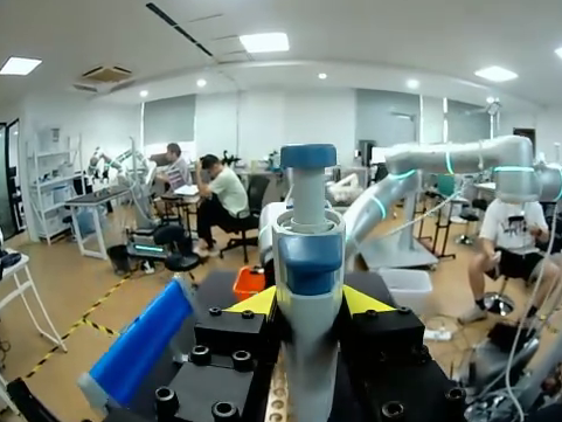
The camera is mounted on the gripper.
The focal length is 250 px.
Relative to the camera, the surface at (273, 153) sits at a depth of 4.48 m.
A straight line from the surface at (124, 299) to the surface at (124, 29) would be 2.70 m long.
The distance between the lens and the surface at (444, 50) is 2.28 m.
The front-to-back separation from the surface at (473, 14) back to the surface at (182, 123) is 4.23 m.
